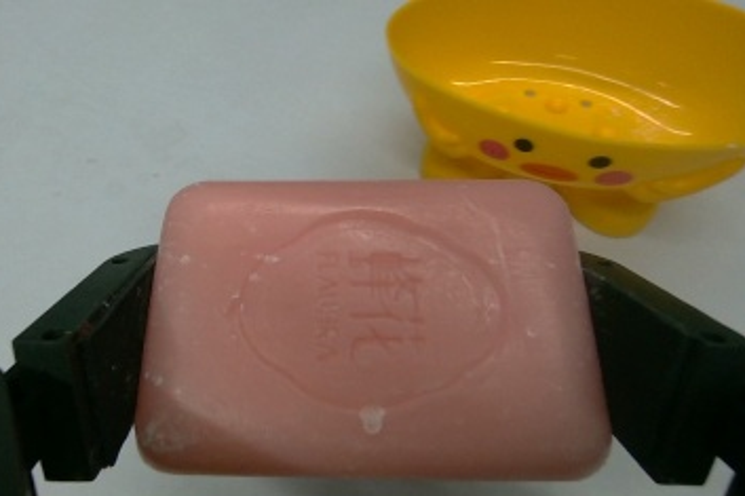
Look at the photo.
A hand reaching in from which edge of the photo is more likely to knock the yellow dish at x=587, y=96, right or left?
right
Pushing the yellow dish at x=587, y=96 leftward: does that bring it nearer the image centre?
yes
